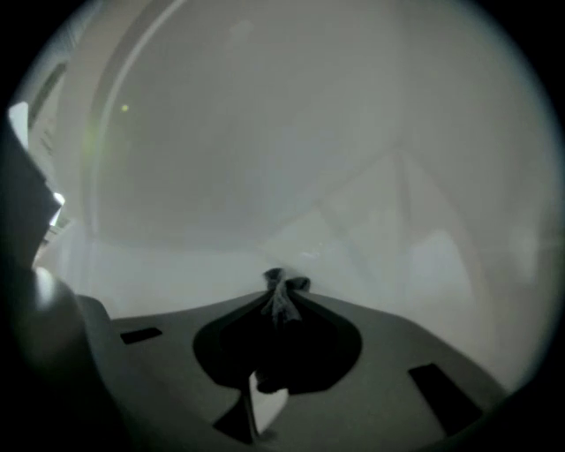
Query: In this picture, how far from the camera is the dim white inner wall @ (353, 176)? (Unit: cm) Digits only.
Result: 11.7
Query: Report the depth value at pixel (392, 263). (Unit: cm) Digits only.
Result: 8.9
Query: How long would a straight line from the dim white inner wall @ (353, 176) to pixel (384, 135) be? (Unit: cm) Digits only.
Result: 5.8
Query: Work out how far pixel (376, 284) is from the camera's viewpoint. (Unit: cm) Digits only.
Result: 9.2
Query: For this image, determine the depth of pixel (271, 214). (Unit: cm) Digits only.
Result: 15.1
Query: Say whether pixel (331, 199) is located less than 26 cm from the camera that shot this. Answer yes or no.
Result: yes
